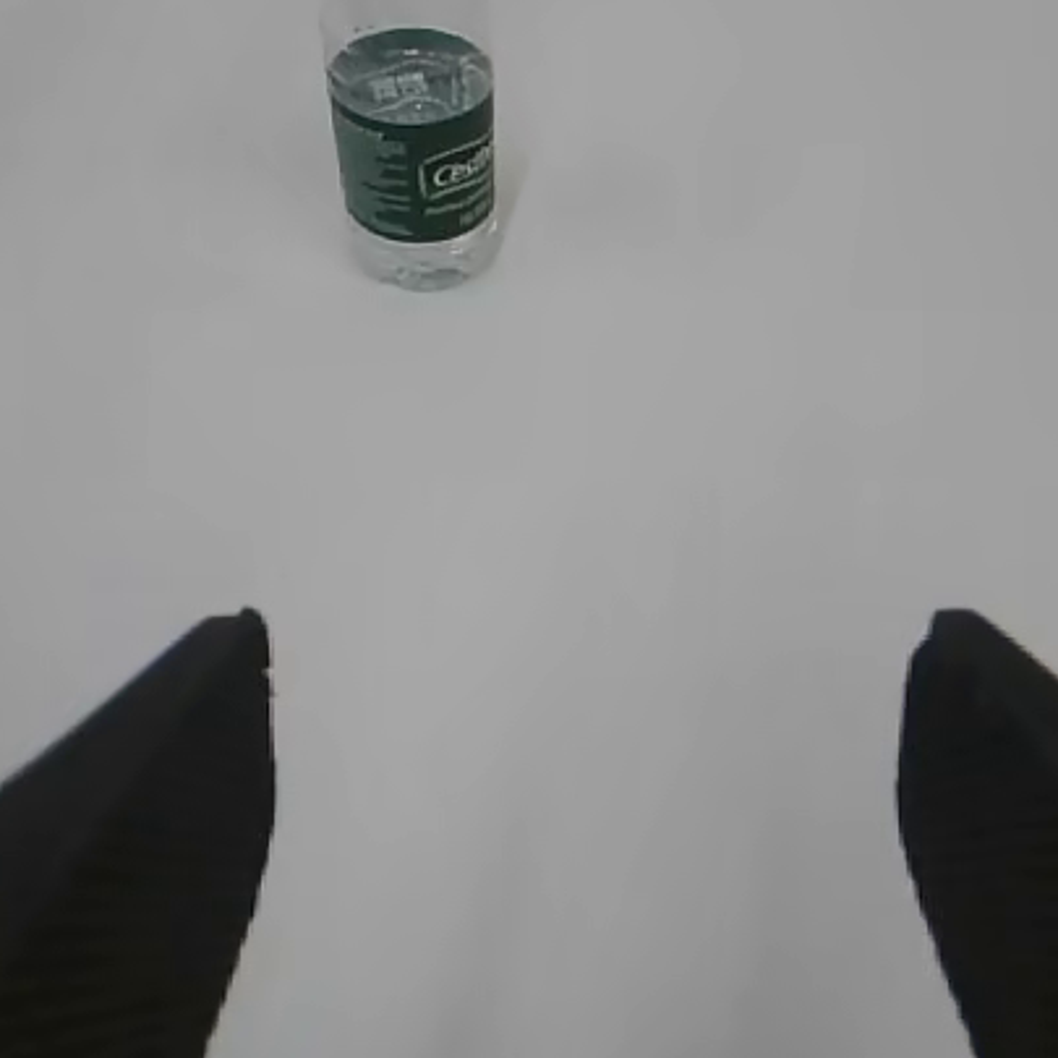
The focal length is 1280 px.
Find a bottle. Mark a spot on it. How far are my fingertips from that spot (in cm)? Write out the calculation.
Where the fingertips would meet: pixel (581, 657), depth: about 12.1 cm
Bottle: pixel (406, 11), depth: about 42.2 cm
Forward = object depth - fingertip depth = 42.2 - 12.1 = 30.1 cm
Right of the fingertips: about -6.1 cm
Down from the fingertips: about -14.9 cm
Distance = sqrt(forward^2 + right^2 + down^2) = sqrt(30.1^2 + (-6.1)^2 + (-14.9)^2) = 34.1 cm
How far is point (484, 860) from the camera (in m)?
0.353
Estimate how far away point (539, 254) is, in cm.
52.5
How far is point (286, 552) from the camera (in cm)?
41.9
